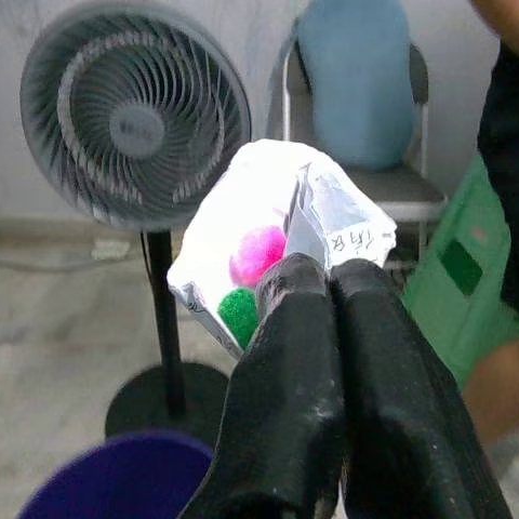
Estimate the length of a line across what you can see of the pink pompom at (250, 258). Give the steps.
Physical size ≈ 2.1 cm
Edge pixels: (232, 279), (279, 228)
Size in the image = √((279 - 232)² + (279 - 228)²) = 69 px
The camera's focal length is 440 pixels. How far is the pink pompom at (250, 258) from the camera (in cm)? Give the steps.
Distance from the camera = focal length × physical size / size in the image = 440 × 2.1 / 69 = 13.4 cm
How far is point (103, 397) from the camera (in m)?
0.948
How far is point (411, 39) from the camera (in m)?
1.143
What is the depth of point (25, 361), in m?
1.007
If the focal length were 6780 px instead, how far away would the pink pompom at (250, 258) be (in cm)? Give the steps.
Distance from the camera = focal length × physical size / size in the image = 6780 × 2.1 / 69 = 206.3 cm
